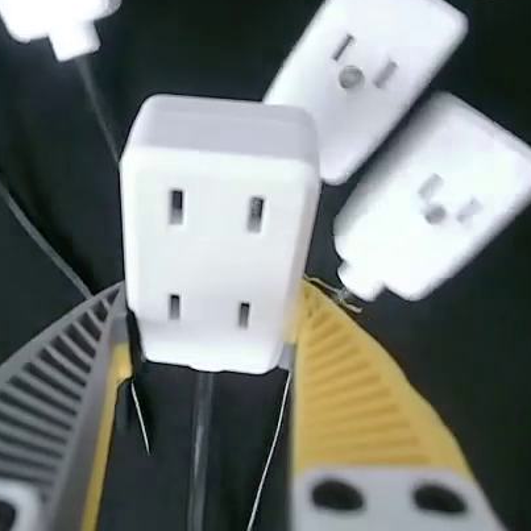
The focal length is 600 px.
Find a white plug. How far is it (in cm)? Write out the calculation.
Location: (381, 33)
Edges: (306, 31), (407, 107)
Size in pixels = √((407 − 306)² + (107 − 31)²) = 126 px
Actual size ≈ 3.1 cm
Distance = focal length × actual size ÷ size in pixels = 600 × 3.1 ÷ 126 = 14.8 cm
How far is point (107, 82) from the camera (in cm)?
17.1
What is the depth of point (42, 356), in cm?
10.2
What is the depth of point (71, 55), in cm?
15.5
